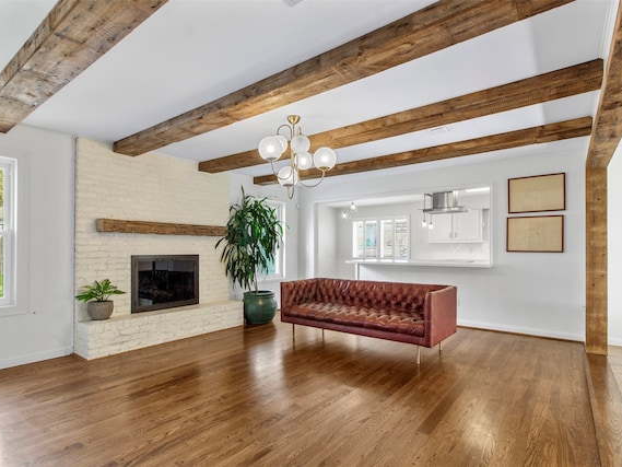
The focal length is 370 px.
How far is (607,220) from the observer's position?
169 inches

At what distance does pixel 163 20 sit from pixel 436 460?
117 inches

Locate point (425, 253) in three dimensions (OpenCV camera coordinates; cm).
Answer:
(284, 49, 904)

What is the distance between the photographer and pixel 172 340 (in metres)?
4.79

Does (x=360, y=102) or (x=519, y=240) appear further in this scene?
(x=519, y=240)

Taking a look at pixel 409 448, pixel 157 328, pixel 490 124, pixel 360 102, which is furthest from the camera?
pixel 157 328

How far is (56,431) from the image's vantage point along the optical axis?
2.48 meters

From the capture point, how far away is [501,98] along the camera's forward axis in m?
2.88

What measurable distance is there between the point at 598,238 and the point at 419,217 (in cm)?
519

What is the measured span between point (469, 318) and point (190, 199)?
4578mm

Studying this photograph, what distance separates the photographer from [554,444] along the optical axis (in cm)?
230

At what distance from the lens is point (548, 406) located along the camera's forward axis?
2.81 metres

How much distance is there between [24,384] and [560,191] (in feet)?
20.8

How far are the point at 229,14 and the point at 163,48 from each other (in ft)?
2.03

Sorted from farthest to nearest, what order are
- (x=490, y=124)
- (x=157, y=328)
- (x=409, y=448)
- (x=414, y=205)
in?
(x=414, y=205)
(x=157, y=328)
(x=490, y=124)
(x=409, y=448)

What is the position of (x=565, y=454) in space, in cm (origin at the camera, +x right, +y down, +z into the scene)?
(153, 133, 219)

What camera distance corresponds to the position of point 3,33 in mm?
2266

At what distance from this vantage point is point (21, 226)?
155 inches

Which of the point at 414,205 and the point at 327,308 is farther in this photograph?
the point at 414,205

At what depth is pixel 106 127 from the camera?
401 centimetres

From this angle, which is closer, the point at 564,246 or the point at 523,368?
the point at 523,368

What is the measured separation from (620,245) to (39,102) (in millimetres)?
6279

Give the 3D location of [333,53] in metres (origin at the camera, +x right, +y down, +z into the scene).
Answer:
(0.15, -1.14, 2.32)
